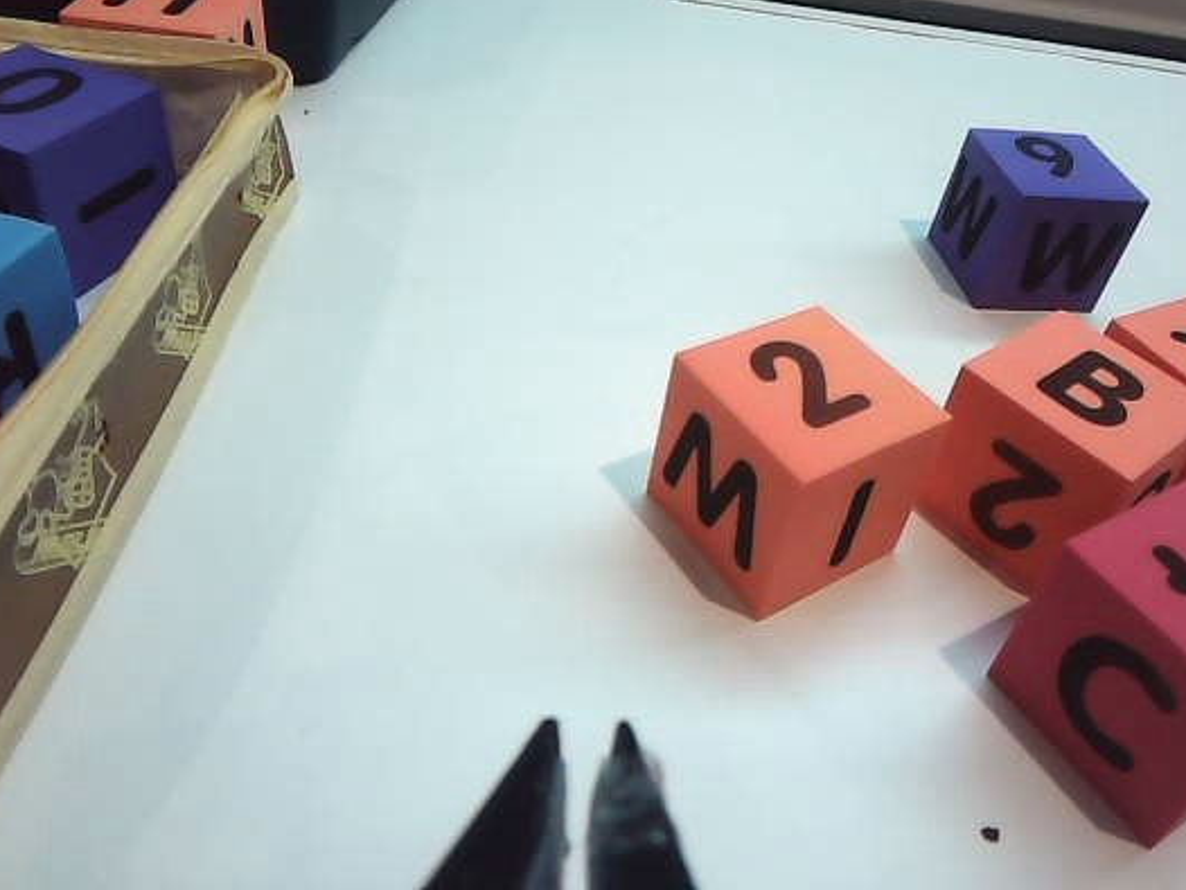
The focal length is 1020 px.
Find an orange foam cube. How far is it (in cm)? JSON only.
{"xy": [1067, 429], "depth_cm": 25.7}
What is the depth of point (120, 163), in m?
0.310
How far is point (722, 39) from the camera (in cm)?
55.7
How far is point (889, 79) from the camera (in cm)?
55.1
